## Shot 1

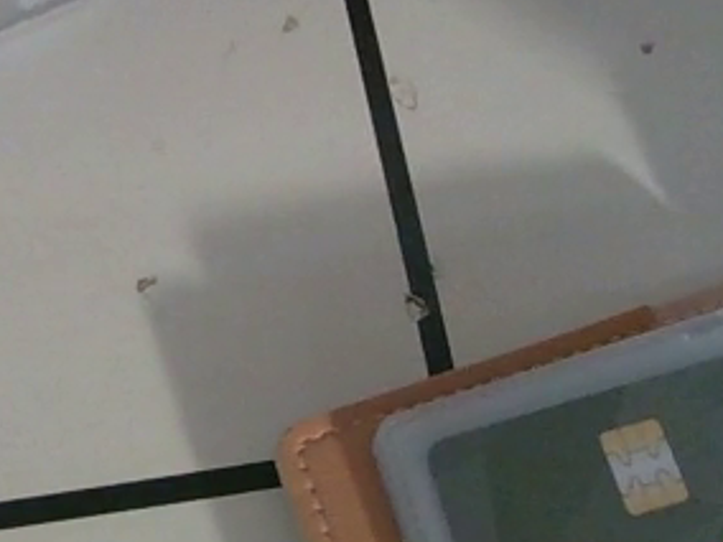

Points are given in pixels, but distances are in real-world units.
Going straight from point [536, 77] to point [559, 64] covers 0.4 cm.
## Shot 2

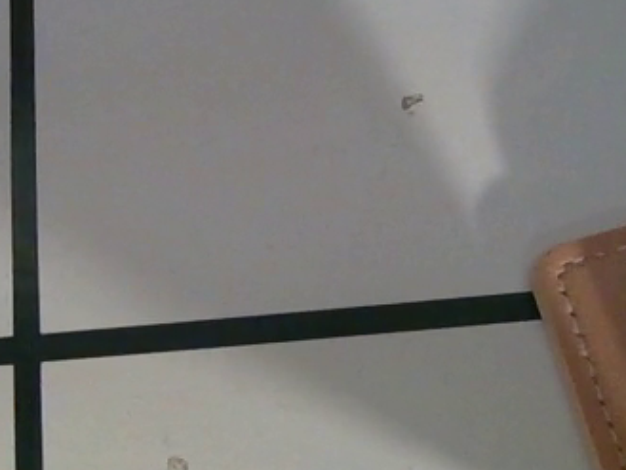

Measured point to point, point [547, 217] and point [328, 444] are 4.4 cm apart.
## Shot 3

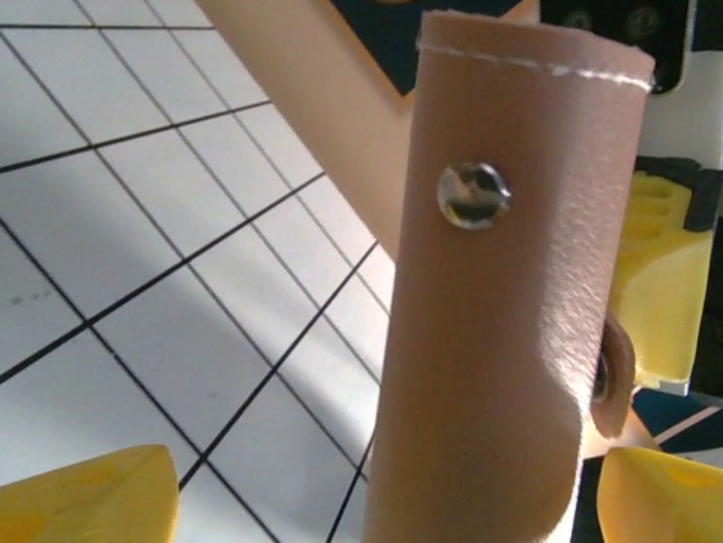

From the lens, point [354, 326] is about 55.2 cm away.
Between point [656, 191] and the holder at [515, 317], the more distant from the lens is point [656, 191].
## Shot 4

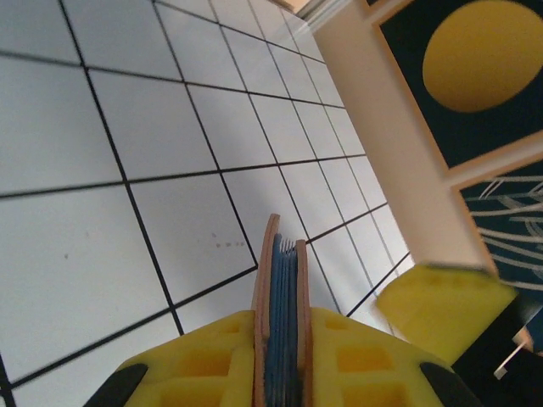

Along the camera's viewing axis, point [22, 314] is 17.9 cm out.
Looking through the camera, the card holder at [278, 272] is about 9.4 cm away.
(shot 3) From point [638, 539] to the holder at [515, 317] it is 3.8 cm.
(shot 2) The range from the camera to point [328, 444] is 10.1 cm.
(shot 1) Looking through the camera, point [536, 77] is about 16.8 cm away.
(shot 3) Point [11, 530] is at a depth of 7.3 cm.
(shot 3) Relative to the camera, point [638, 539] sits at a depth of 8.2 cm.
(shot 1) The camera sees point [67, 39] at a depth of 16.4 cm.
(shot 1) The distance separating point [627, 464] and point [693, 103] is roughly 6.1 cm.
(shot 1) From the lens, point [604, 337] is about 15.6 cm away.
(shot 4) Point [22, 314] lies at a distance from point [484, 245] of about 67.0 cm.
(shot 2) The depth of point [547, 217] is 10.9 cm.
